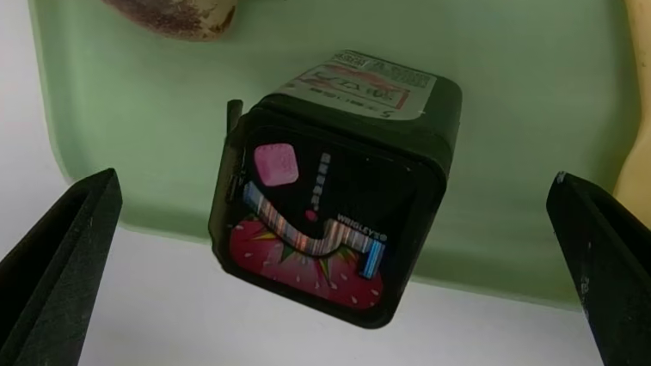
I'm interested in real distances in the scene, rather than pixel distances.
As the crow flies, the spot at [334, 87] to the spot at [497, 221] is 9cm.
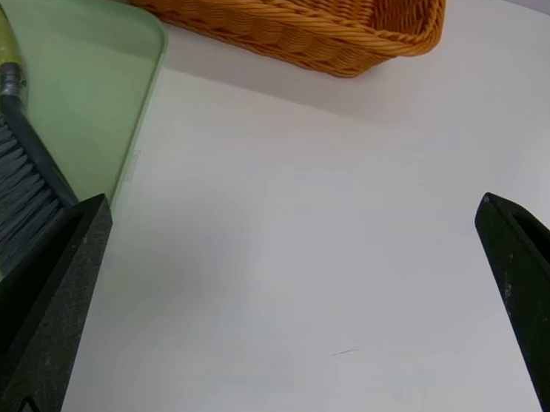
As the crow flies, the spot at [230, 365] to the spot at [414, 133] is 27cm.
